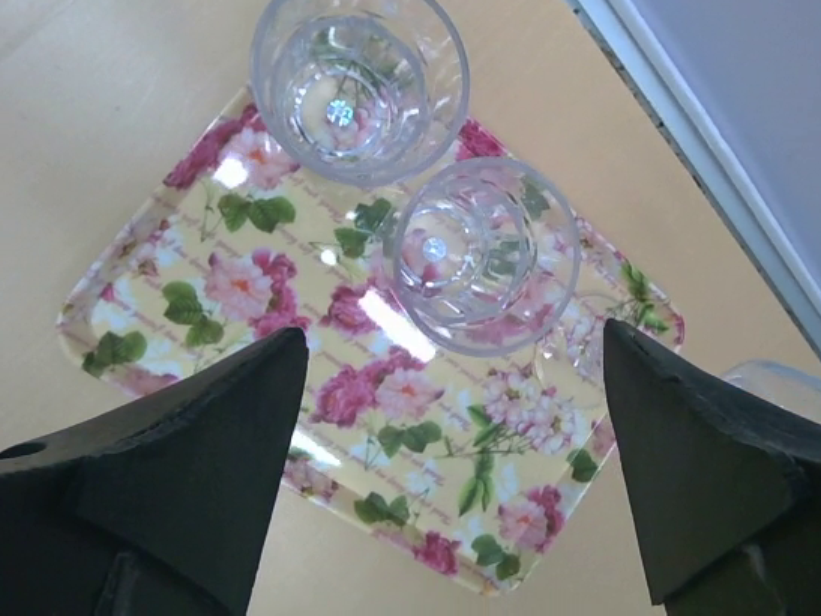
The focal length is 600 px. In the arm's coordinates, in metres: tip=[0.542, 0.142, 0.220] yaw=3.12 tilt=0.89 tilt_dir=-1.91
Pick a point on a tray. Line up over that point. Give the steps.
Tray: pixel (216, 286)
Going straight down, the gripper lands at: (346, 282)
Gap right in the picture ≈ -0.064 m
Gap up in the picture ≈ 0.001 m
Picture right, in the arm's axes = (cos(yaw), sin(yaw)) = (cos(3.12), sin(3.12)) = (-1.000, 0.022)
Picture up, in the arm's axes = (-sin(yaw), cos(yaw)) = (-0.022, -1.000)
Move = gap right · picture right + gap up · picture up = -0.064 · (-1.000, 0.022) + 0.001 · (-0.022, -1.000) = (0.064, -0.002) m
Goal = tip + move = (0.542, 0.142) + (0.064, -0.002) = (0.606, 0.140) m
Distance to move = √(0.064² + (-0.002)²) = 0.064 m
Lined up already (within 0.02 m)? 0.064 ≥ 0.02, so no
